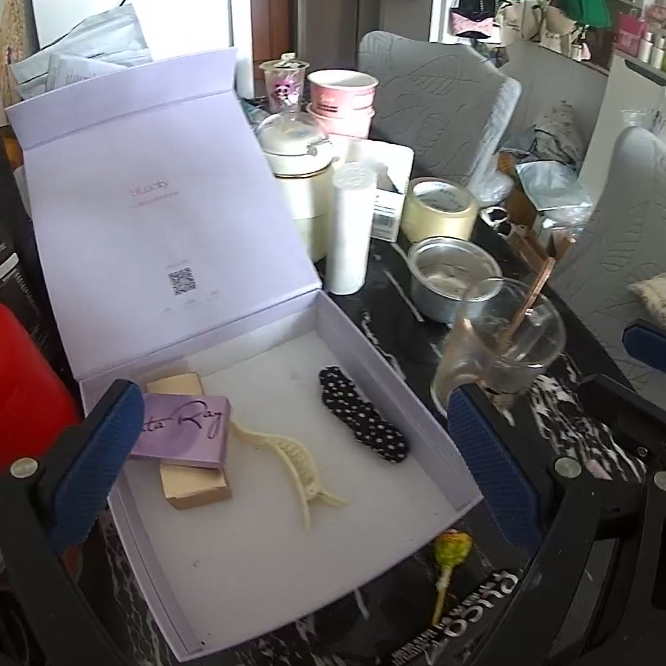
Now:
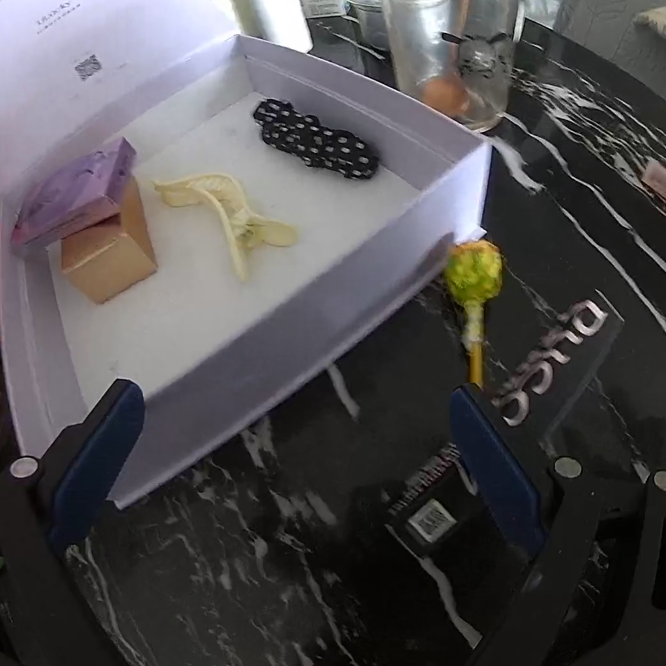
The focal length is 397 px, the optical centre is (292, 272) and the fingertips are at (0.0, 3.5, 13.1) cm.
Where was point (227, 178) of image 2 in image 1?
[300, 447]
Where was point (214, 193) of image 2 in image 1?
[288, 455]
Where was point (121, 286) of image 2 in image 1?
[200, 502]
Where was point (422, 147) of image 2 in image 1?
[439, 458]
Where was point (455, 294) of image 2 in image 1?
[438, 560]
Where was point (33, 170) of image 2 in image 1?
[119, 368]
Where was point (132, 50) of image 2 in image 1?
[226, 278]
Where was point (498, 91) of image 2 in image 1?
[507, 388]
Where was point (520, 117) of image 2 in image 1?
[511, 410]
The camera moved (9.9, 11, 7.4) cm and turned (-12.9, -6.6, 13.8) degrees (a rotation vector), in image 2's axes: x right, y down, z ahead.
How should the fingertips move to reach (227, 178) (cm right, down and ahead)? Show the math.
Match in image 1: (300, 447)
Lens distortion: too large to triangulate
Depth by eye ≈ 21.6 cm
Right of the camera = (x - centre x) × depth / focal length = (227 - 292) × 21.6 / 397 = -3.5 cm
Down from the camera = (y - centre y) × depth / focal length = (178 - 272) × 21.6 / 397 = -5.1 cm
Offset = (right, down, depth) - fingertips = (-3.5, -5.1, 21.6) - (0.0, 3.5, 13.1) = (-3.5, -8.6, 8.5) cm
Between the fingers? no
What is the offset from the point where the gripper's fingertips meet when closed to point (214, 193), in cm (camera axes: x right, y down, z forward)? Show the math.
Match in image 1: (288, 455)
Lens distortion: too large to triangulate
Depth by eye ≈ 21.8 cm
Right of the camera = (x - centre x) × depth / focal length = (214 - 292) × 21.8 / 397 = -4.3 cm
Down from the camera = (y - centre y) × depth / focal length = (193 - 272) × 21.8 / 397 = -4.3 cm
Offset = (right, down, depth) - fingertips = (-4.3, -4.3, 21.8) - (0.0, 3.5, 13.1) = (-4.3, -7.8, 8.7) cm
Between the fingers? no
